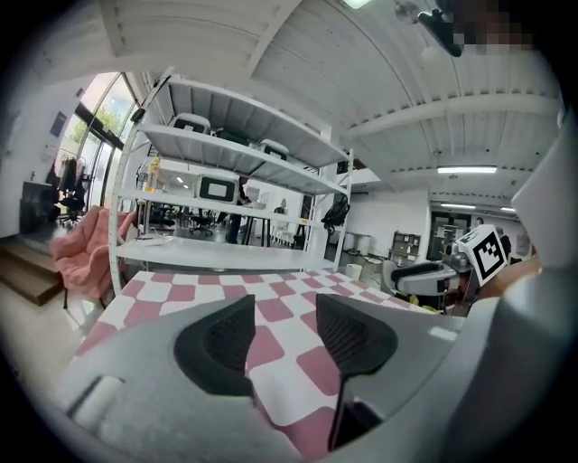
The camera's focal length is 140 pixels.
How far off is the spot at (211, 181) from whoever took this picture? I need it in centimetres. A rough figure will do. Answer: Roughly 84 centimetres.
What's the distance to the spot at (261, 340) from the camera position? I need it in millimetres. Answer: Roughly 200 millimetres.
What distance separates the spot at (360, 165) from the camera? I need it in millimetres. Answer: Roughly 4320 millimetres.
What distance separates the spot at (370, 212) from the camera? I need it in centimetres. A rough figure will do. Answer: Roughly 467 centimetres.
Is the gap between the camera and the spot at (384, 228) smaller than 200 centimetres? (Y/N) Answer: N.
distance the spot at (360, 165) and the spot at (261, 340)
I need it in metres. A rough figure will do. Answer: Roughly 5.49 metres.
